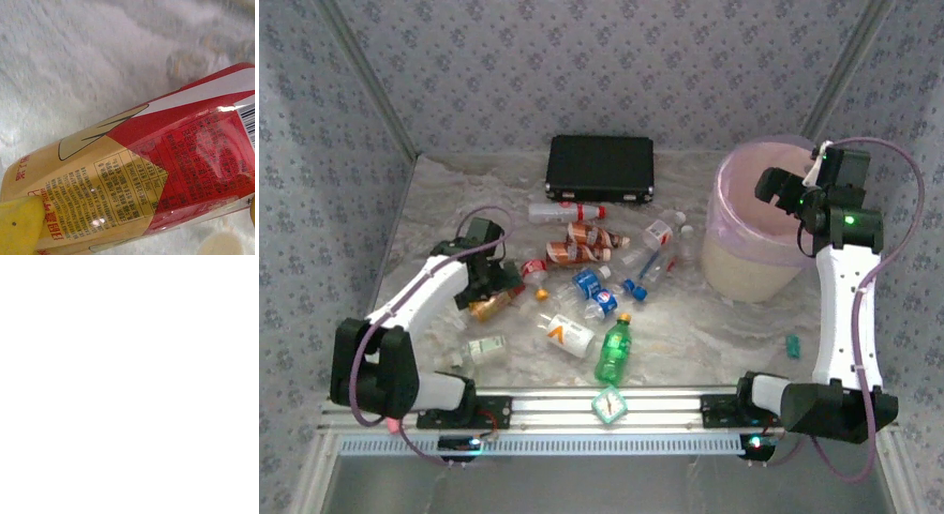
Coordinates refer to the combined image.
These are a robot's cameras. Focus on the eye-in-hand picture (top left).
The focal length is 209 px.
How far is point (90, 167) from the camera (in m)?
0.089
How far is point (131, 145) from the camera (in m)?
0.088
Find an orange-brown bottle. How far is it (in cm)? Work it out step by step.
Location: (172, 160)
Edge pixels: (129, 110), (177, 225)
Size in the image = sqrt((177 - 129)**2 + (225 - 110)**2) = 125 px
Real size ~ 5.6 cm
Depth = focal length * real size / size in the image = 209 * 5.6 / 125 = 9.4 cm
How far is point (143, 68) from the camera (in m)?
0.142
